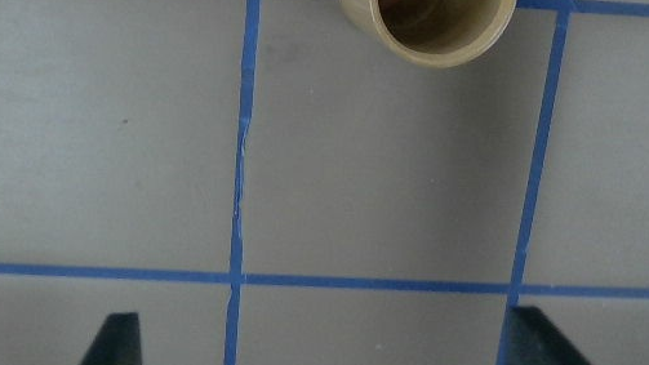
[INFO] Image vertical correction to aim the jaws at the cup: up
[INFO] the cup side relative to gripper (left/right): right
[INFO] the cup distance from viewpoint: 40 centimeters
